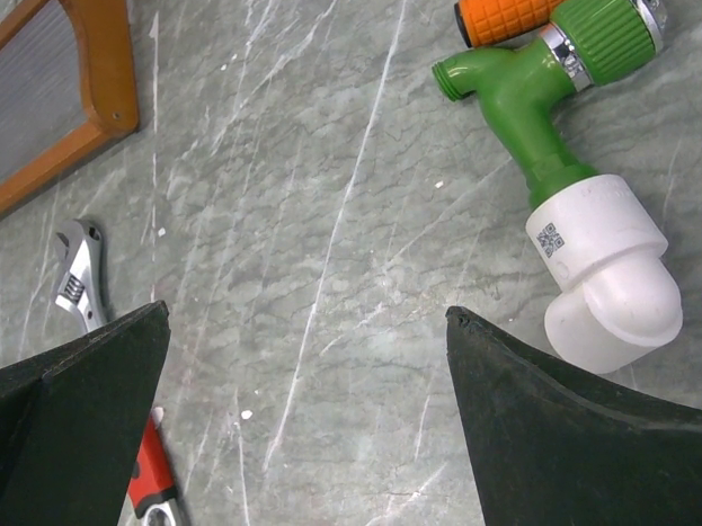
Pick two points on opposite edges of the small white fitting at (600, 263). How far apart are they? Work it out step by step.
True span: about 6.5 cm
Endpoints: (581, 182), (625, 364)
Span in pixels = sqrt((625 - 581)^2 + (364 - 182)^2) = 187 px
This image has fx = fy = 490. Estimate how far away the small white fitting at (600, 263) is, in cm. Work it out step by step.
Distance from the camera = focal length * true span / span in pixels = 490 * 6.5 / 187 = 17.0 cm
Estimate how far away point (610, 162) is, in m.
0.20
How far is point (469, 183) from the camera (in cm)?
23.5
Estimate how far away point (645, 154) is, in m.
0.20
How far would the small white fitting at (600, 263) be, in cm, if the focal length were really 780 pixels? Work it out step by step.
Distance from the camera = focal length * true span / span in pixels = 780 * 6.5 / 187 = 27.1 cm
